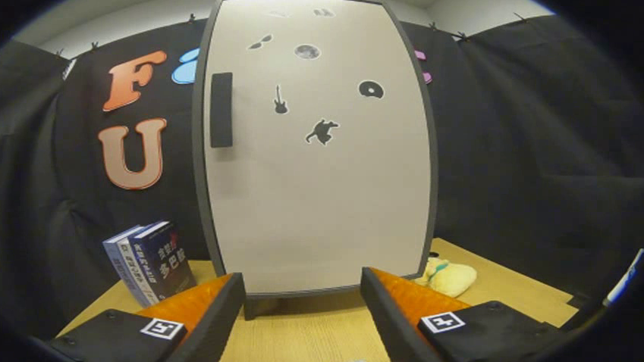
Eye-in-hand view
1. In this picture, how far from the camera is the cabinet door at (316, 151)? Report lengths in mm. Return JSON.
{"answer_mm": 358}
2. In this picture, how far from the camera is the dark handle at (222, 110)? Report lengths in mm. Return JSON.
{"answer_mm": 323}
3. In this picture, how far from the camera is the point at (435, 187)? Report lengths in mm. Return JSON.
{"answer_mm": 398}
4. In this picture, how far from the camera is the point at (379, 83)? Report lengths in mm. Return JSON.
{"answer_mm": 370}
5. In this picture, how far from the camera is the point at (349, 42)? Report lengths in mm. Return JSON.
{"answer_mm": 360}
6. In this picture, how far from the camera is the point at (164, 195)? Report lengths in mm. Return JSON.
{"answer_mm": 652}
